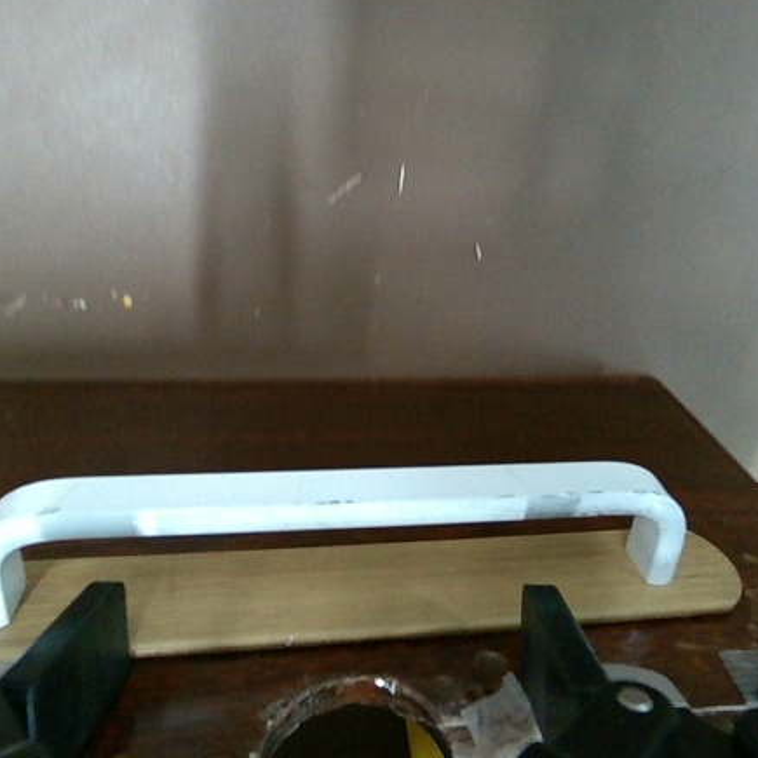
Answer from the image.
> Left or right of the gripper: the handle seen at (370,497)?
Right.
> Before grasping, in my camera's picture, do I need to go up or down to point straight at the handle seen at (370,497)?
Up.
